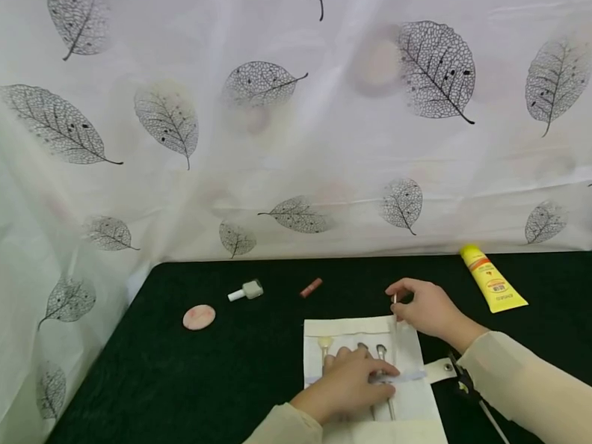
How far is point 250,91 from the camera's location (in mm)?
512

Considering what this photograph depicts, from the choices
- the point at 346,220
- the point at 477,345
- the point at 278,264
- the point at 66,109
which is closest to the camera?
the point at 477,345

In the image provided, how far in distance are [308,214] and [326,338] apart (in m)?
0.245

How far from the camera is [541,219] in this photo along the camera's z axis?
626 millimetres

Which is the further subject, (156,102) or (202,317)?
(202,317)

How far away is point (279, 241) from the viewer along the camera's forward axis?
2.352ft

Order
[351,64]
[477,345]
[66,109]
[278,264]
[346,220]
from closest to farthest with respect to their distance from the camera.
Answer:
[477,345] → [351,64] → [66,109] → [346,220] → [278,264]

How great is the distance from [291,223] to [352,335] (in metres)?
0.249

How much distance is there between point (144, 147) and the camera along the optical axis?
1.988 ft

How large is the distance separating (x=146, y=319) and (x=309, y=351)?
33.6 cm

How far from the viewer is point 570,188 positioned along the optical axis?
1.969 feet

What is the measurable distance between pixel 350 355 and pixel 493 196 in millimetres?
381

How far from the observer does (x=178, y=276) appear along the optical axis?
79.0 cm

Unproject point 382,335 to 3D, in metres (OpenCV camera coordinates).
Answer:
(0.145, 0.212, 0.591)

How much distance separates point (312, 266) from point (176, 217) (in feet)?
0.990

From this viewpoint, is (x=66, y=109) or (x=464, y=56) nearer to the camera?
(x=464, y=56)

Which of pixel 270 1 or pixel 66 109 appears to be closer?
pixel 270 1

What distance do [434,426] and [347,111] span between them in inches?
19.73

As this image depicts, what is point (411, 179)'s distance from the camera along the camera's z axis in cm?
59.5

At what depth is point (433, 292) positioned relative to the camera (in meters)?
0.513

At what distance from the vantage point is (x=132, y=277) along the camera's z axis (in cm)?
79.2

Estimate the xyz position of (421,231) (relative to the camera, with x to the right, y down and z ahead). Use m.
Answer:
(0.237, 0.019, 0.657)

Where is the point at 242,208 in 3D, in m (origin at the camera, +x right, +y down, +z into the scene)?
(-0.102, -0.028, 0.673)
